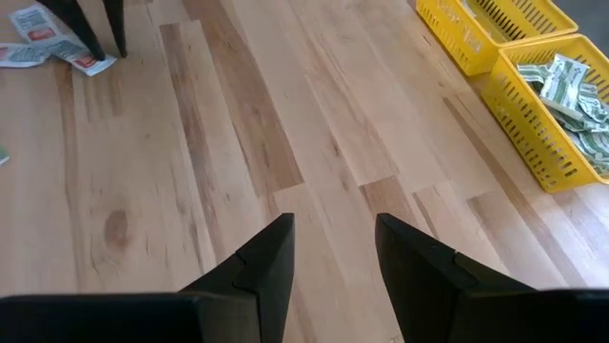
Q: How far from the camera would you say the surface at x=197, y=140 is?
A: Around 11.0 inches.
Q: From this vantage point, how far off is the surface at x=500, y=143?
A: I'd say 12.6 inches.
Q: the surface at x=237, y=34 further than 18 inches from cam
A: nope
Q: Calculate the distance from the surface at x=400, y=296 to the surface at x=500, y=143.
A: Around 11.7 inches, point to point.
Q: Next: the surface at x=400, y=296 or the surface at x=67, y=70, which is closer to the camera?
A: The surface at x=400, y=296 sits closer.
Q: Is the surface at x=110, y=81 less than 20 inches out from the lens?
A: yep
